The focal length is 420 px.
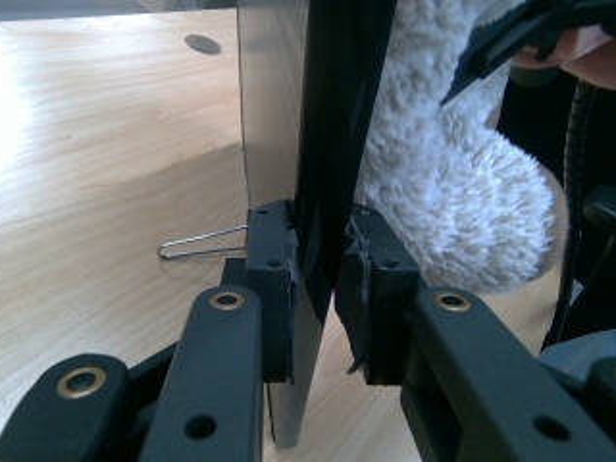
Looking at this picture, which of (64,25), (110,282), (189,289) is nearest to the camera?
(110,282)

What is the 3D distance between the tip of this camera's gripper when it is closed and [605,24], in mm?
111

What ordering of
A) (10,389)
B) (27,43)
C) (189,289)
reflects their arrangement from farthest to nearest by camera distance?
(27,43) > (189,289) > (10,389)

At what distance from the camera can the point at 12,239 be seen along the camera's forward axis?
0.26 meters

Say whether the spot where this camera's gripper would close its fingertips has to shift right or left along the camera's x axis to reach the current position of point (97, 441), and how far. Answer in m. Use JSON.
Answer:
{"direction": "left", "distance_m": 0.026}

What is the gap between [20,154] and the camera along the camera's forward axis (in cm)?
30.6

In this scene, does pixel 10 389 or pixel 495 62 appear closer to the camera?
pixel 495 62

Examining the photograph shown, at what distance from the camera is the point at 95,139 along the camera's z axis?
0.35 meters

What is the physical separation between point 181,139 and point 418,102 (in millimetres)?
319

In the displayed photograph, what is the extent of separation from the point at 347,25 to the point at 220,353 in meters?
0.06

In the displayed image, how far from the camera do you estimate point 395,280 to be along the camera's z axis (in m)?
0.08

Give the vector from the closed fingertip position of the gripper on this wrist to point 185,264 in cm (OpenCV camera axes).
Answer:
(-9.1, 2.3, 19.1)

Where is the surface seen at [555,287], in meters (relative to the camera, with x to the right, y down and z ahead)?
(0.268, 0.062, 0.479)

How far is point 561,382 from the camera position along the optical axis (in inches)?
2.55

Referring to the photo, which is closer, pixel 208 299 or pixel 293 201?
pixel 208 299

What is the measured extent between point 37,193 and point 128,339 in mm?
135

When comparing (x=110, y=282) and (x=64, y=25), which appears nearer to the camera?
(x=110, y=282)

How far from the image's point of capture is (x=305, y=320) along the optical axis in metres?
0.12

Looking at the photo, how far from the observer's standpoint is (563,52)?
165 mm

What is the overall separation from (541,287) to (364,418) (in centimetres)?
28.7

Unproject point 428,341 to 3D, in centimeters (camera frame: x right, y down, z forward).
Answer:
(1.9, 1.8, 6.9)

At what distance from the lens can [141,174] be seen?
34.4cm

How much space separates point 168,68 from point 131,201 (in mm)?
220

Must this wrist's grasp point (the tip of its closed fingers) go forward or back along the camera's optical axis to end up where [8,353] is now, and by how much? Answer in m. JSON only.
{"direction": "forward", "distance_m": 0.105}

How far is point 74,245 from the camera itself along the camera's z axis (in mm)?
276

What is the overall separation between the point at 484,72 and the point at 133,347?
23.2 centimetres

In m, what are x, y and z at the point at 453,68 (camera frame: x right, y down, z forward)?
(0.041, -0.046, 0.121)
